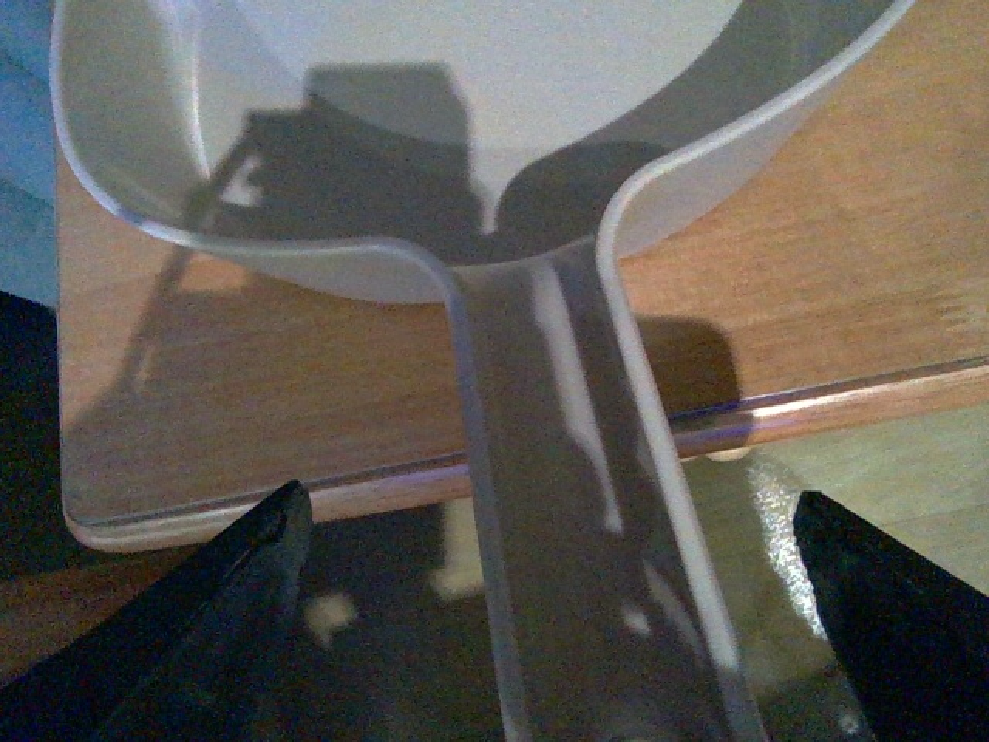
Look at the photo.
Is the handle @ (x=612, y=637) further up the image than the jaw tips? no
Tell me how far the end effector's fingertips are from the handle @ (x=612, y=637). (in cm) 2.3cm
